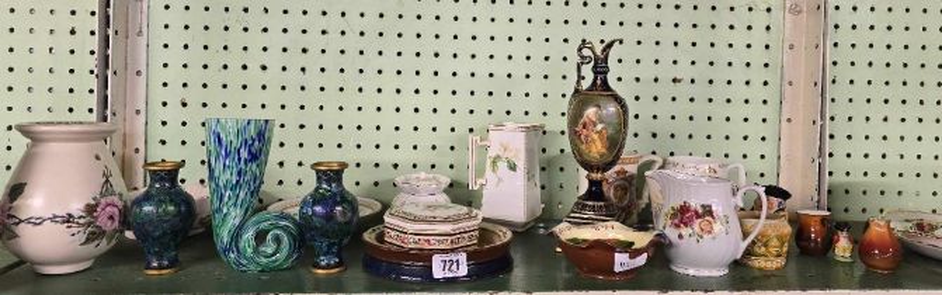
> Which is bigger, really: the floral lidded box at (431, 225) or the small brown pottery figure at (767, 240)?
floral lidded box
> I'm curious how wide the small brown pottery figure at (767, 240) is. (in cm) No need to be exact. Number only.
6
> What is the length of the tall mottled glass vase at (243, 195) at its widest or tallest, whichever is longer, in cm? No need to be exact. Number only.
19
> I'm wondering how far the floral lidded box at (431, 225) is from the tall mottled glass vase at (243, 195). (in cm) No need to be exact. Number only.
23
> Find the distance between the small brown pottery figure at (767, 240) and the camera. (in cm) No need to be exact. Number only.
114
